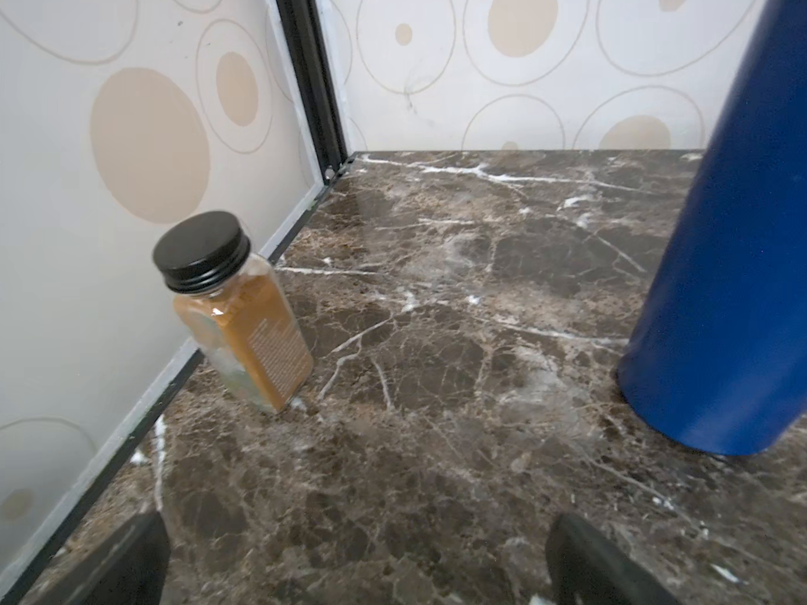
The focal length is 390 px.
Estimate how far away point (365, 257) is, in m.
0.322
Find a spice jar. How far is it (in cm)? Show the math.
Pixel: (241, 322)
Edges: (179, 224), (294, 393)
Apparent size = sqrt((294 - 179)^2 + (393 - 224)^2) = 204 px
True size: about 10.7 cm
Distance = focal length * true size / apparent size = 390 * 10.7 / 204 = 20.5 cm
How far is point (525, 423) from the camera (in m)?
0.202
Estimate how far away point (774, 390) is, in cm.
14.3
